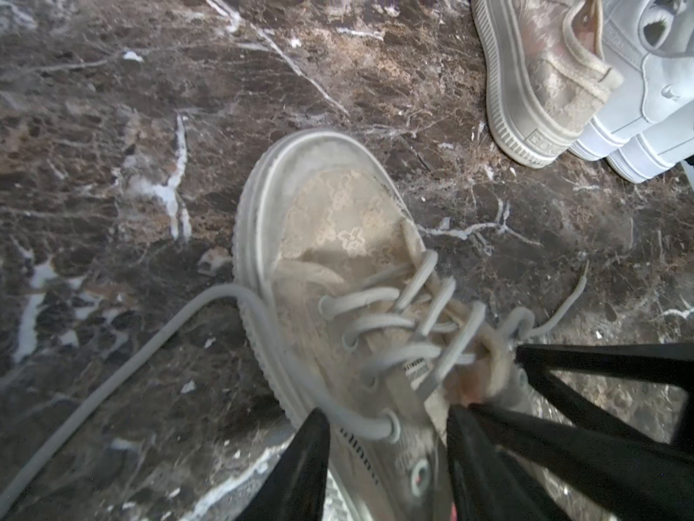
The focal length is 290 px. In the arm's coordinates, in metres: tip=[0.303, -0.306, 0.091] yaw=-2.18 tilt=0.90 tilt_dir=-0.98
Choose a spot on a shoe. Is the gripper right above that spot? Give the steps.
Shoe: at (551, 84)
Going straight down, the gripper lands at: (326, 397)
Offset right in the image: about 0.150 m
Offset up in the image: about 0.211 m
Image right, in the arm's axes = (cos(yaw), sin(yaw)) = (cos(-2.18), sin(-2.18)) = (-0.572, -0.820)
Image up, in the arm's axes = (-sin(yaw), cos(yaw)) = (0.820, -0.572)
Move = offset right * image right + offset up * image up = 0.150 * (-0.572, -0.820) + 0.211 * (0.820, -0.572) = (0.087, -0.244) m
Goal = tip + move = (0.303, -0.306) + (0.087, -0.244) = (0.390, -0.550) m
Length of the move = sqrt(0.087^2 + (-0.244)^2) = 0.259 m
Lined up (within 0.02 m)? 0.259 >= 0.02, so no
